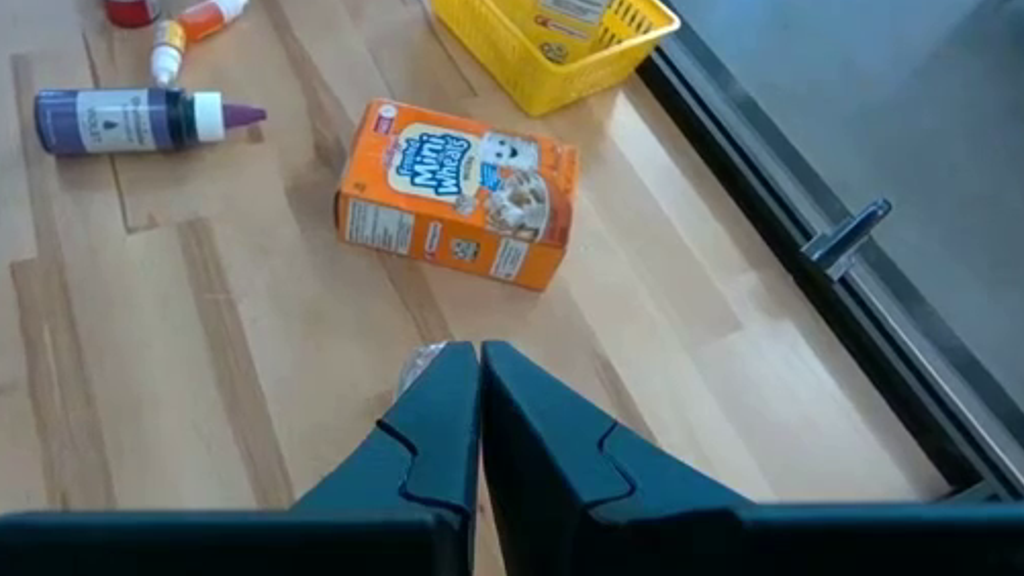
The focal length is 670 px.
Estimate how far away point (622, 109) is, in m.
0.46
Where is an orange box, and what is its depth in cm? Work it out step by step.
Location: (456, 197)
Edge pixels: (349, 164), (570, 221)
Size in pixels = √((570 - 349)² + (221 - 164)²) = 228 px
Actual size ≈ 11.9 cm
Depth = focal length × actual size / size in pixels = 670 × 11.9 / 228 = 35.0 cm
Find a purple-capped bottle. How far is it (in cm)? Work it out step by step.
Location: (92, 121)
Edge pixels: (37, 123), (264, 118)
Size in pixels = √((264 - 37)² + (123 - 118)²) = 227 px
Actual size ≈ 11.8 cm
Depth = focal length × actual size / size in pixels = 670 × 11.8 / 227 = 34.8 cm
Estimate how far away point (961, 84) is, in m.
2.05
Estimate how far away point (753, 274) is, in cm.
40.0
